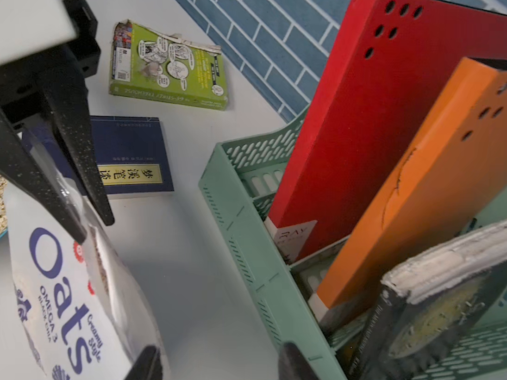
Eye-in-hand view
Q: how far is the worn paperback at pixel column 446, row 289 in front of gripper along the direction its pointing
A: Approximately 11.5 cm.
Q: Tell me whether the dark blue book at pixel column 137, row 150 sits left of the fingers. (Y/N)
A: Y.
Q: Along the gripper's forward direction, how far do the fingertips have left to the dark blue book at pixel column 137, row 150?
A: Approximately 36.4 cm.
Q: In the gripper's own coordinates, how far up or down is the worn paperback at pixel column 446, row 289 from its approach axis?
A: Down 8.8 cm.
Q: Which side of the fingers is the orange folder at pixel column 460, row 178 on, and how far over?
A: Right 19.1 cm.
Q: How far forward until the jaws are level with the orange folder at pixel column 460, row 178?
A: Approximately 15.7 cm.
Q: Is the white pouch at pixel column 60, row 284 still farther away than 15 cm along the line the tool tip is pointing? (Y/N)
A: N.
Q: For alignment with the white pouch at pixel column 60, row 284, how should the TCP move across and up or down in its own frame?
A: Left 9.4 cm and down 5.2 cm.
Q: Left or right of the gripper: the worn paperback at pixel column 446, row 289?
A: Right.
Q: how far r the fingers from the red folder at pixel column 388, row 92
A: Approximately 26.5 cm.
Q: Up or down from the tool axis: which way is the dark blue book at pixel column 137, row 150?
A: Down.
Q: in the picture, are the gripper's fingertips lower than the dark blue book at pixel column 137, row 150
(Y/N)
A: Y.
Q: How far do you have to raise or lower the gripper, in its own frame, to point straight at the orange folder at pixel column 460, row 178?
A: Down 2.1 cm.
